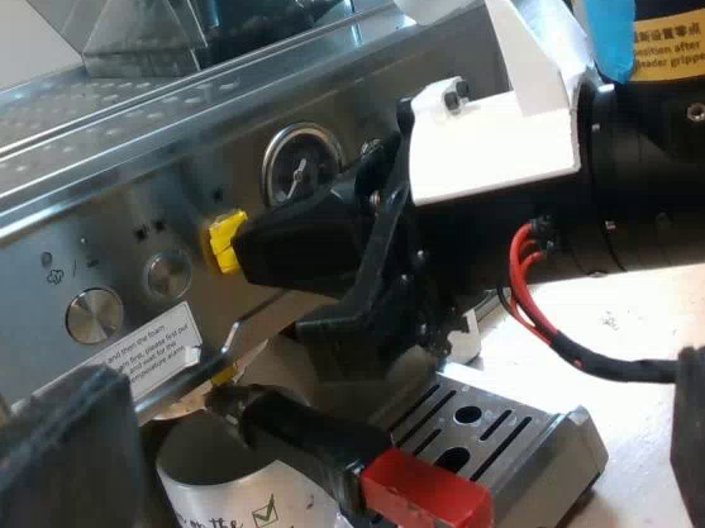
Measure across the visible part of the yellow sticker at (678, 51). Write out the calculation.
Physical span: about 1.9 cm
Opposite edges: (672, 15), (684, 78)
Apparent span = sqrt((684 - 672)^2 + (78 - 15)^2) = 64 px
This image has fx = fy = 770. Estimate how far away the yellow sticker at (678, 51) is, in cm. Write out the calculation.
Depth = focal length * physical span / apparent span = 770 * 1.9 / 64 = 22.9 cm
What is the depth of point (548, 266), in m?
0.275
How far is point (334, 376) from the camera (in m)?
0.232
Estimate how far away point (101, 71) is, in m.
0.420
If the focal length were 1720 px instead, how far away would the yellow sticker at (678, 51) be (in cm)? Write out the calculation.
Depth = focal length * physical span / apparent span = 1720 * 1.9 / 64 = 51.1 cm
